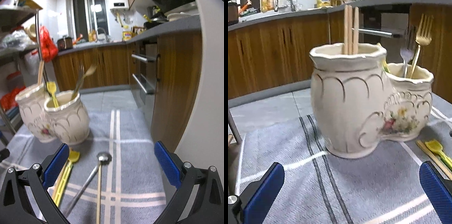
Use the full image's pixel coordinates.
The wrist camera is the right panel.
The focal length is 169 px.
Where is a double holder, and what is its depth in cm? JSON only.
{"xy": [366, 103], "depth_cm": 16.7}
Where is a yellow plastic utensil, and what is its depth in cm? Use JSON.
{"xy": [448, 160], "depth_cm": 19.9}
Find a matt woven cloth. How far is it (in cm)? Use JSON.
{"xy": [352, 212], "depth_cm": 15.2}
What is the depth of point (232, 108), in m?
1.38
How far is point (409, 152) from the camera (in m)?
0.22
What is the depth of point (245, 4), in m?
1.39
